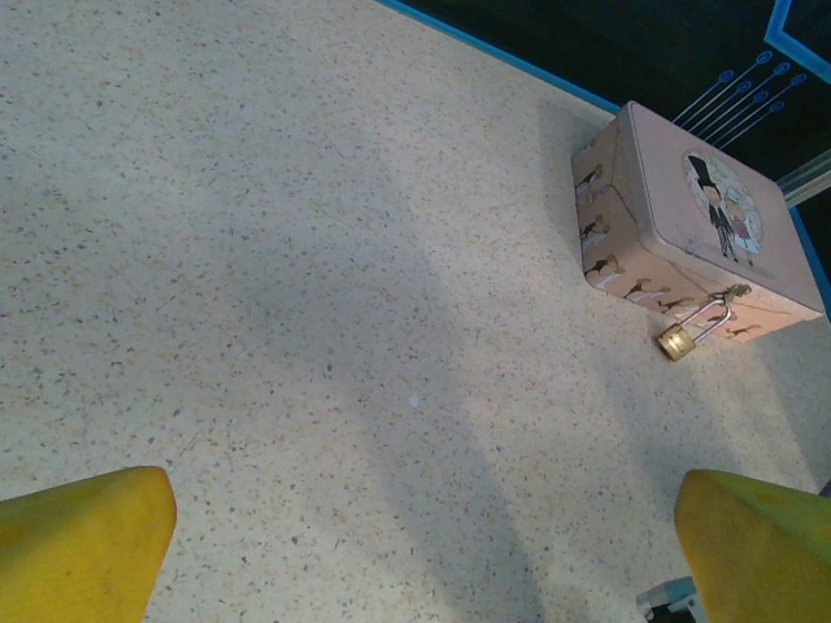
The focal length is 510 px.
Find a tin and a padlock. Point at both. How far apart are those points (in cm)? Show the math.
Tin: pixel (688, 221), depth: about 45.3 cm
Padlock: pixel (674, 342), depth: about 48.6 cm
Difference across the image: about 11.1 cm
Depth difference = 48.6 - 45.3 = 3.3 cm
Distance = sqrt(difference across the image^2 + depth difference^2) = sqrt(11.1^2 + 3.3^2) = 11.6 cm
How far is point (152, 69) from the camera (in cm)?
36.3
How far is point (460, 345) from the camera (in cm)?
38.7
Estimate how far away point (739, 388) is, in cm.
53.2
